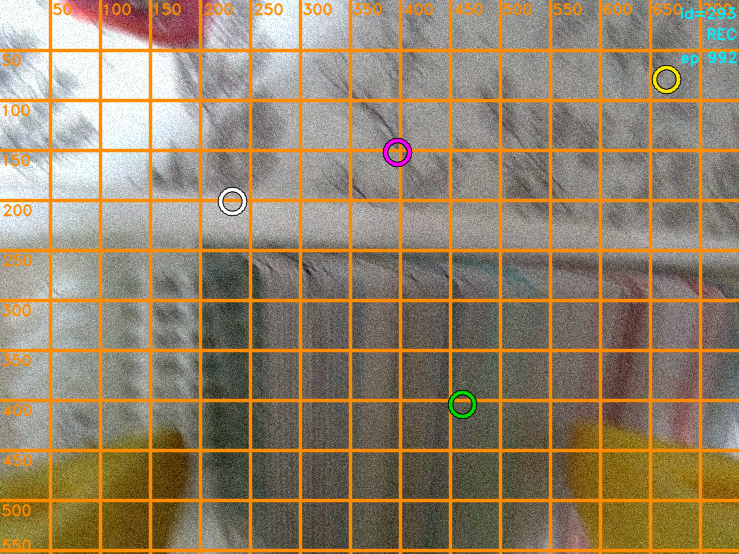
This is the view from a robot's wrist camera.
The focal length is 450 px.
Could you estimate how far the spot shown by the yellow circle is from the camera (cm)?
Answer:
15.0
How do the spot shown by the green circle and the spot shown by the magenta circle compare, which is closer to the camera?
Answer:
spot shown by the green circle
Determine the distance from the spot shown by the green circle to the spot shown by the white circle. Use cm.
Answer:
5.5
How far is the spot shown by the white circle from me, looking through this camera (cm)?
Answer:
7.8
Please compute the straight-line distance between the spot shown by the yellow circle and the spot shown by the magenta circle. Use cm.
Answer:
10.0
